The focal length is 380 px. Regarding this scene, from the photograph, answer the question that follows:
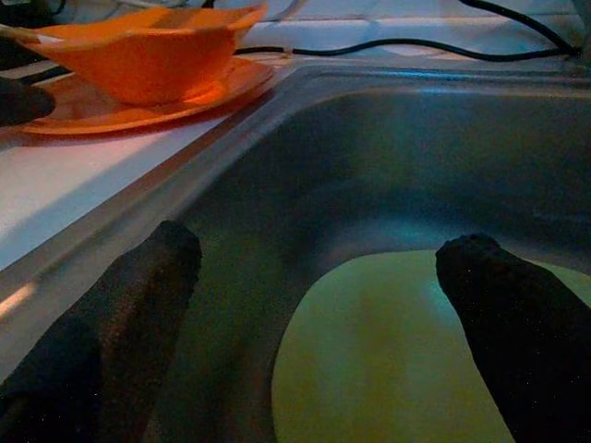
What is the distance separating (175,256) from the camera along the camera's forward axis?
0.082 meters

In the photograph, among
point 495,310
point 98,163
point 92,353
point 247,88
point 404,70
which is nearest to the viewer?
point 92,353

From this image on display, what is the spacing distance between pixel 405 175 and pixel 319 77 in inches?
4.97

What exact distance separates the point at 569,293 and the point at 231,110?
0.261 meters

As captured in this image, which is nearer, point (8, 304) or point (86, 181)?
point (8, 304)

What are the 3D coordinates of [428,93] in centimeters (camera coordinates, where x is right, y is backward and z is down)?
(11.6, -31.9, -10.5)

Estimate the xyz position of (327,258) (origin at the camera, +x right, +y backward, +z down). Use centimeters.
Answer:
(3.1, -35.4, 4.2)

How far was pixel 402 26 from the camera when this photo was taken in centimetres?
38.4

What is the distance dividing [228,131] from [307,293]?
15.8 cm

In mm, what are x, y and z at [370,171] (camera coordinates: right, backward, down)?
(72, -351, -42)

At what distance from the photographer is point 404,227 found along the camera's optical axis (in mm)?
374

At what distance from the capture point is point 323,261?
35.1cm

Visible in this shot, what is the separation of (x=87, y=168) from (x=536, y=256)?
0.378 meters

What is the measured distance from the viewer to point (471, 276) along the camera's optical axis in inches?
3.48

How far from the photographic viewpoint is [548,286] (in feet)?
0.230

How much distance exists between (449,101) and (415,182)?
78mm

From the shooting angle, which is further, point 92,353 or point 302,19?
point 302,19

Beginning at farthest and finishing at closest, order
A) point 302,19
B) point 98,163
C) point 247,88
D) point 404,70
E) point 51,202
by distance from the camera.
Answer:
point 302,19 > point 404,70 > point 247,88 > point 98,163 > point 51,202

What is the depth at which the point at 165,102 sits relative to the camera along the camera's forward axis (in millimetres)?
300

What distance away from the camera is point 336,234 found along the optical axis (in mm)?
363

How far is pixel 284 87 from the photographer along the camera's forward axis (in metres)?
0.335

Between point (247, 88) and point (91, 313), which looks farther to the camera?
point (247, 88)

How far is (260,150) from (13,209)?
14.4 cm
